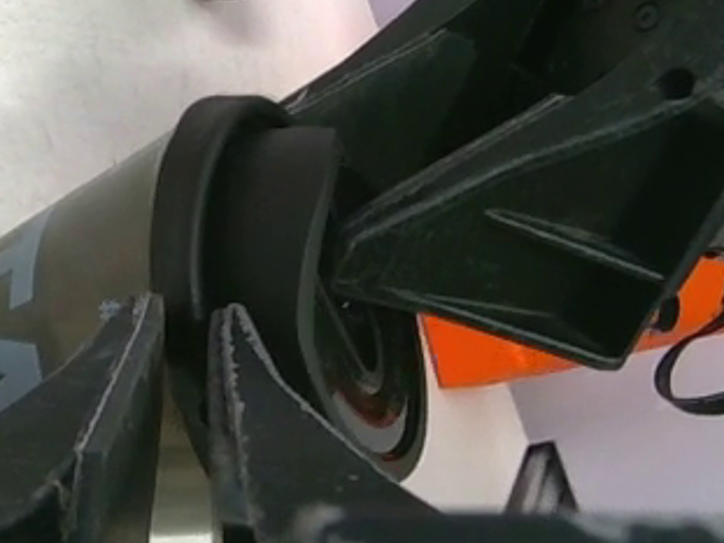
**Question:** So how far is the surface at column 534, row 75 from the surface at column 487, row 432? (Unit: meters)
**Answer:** 0.459

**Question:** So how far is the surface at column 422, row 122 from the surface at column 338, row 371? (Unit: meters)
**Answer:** 0.090

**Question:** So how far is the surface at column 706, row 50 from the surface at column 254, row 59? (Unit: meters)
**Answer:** 0.303

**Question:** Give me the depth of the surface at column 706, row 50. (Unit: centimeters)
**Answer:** 19.3

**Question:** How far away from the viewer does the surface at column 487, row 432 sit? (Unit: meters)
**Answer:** 0.677

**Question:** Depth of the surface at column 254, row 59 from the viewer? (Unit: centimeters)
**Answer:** 46.3

